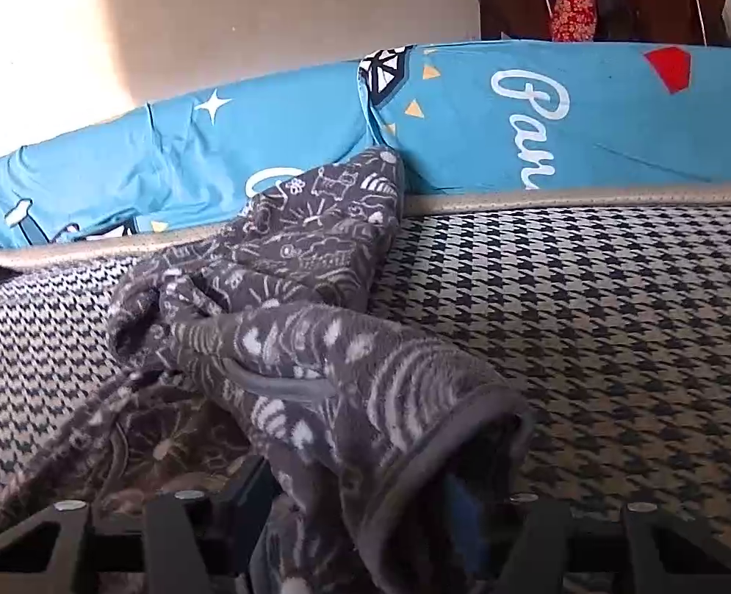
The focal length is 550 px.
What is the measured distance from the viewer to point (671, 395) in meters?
0.276

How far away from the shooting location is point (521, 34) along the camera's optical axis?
1.417m

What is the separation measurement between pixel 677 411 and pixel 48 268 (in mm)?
704

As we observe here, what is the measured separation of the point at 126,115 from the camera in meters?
0.637

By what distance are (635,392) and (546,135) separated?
345 millimetres

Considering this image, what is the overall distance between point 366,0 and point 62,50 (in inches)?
32.21

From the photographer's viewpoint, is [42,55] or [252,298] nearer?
[252,298]

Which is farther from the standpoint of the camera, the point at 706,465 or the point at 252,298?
the point at 252,298

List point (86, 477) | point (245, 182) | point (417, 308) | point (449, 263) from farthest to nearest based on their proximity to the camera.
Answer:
point (245, 182) → point (449, 263) → point (417, 308) → point (86, 477)

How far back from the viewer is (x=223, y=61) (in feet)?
3.753

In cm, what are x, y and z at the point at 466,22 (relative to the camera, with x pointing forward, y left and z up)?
(157.6, -32.4, 88.1)

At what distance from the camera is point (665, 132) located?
515 millimetres

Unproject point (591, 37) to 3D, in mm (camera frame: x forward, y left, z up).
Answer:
(1112, -532, 619)

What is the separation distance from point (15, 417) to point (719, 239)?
61.8 centimetres

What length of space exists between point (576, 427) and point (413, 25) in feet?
4.847

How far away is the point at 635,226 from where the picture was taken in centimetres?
46.1

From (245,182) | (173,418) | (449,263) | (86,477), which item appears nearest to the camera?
(86,477)

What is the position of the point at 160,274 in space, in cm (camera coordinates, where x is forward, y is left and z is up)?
(38.4, 15.0, 1.8)

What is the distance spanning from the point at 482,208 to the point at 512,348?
0.233m

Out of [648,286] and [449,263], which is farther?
[449,263]

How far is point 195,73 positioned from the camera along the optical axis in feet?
3.635

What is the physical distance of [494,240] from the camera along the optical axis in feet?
1.570

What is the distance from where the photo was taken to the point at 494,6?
142.2 centimetres
